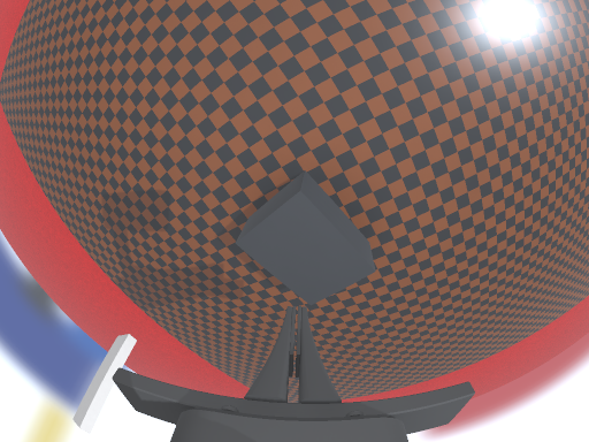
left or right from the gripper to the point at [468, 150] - right
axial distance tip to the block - 1.7 inches
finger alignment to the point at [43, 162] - left by 11.6 inches / up by 3.4 inches
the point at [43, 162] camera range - 6.8 inches
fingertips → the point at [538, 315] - 14.9 inches
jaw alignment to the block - right by 0.2 inches / up by 0.8 inches
